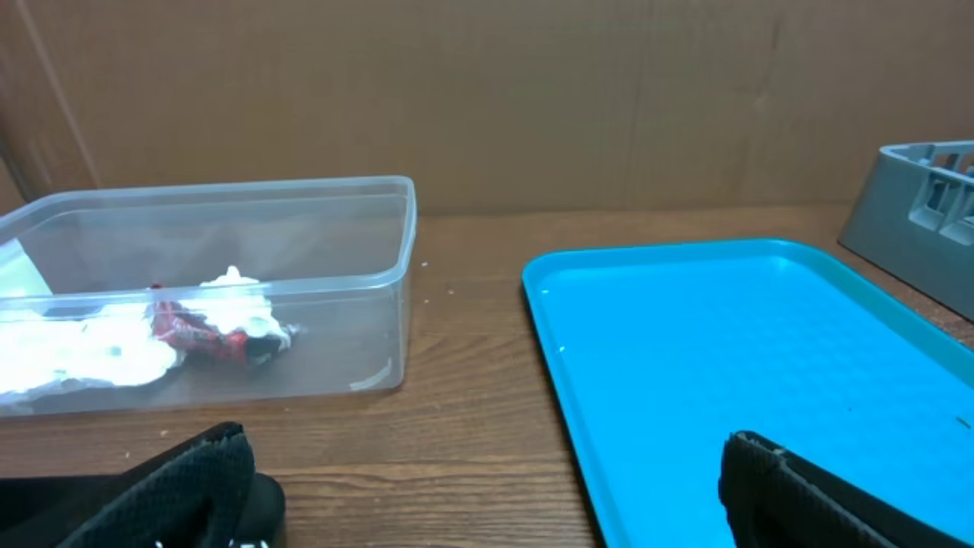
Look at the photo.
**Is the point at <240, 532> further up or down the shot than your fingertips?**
down

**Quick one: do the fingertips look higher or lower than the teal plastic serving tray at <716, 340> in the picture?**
lower

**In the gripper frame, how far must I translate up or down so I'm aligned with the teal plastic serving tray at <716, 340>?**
0.144 m down

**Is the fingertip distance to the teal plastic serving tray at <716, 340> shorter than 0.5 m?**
yes

